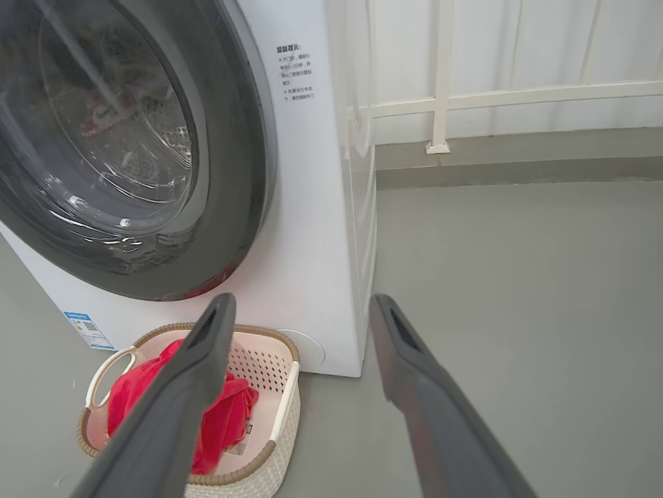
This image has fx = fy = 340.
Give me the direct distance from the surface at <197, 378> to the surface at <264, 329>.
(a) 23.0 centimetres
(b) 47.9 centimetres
b
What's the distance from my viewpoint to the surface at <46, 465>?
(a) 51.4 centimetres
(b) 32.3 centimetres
a
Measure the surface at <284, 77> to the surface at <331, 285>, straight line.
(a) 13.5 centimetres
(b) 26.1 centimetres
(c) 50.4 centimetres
b
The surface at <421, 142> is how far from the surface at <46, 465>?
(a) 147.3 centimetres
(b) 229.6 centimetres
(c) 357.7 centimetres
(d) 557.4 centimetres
a
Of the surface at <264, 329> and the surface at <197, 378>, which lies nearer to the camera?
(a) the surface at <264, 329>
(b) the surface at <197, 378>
b
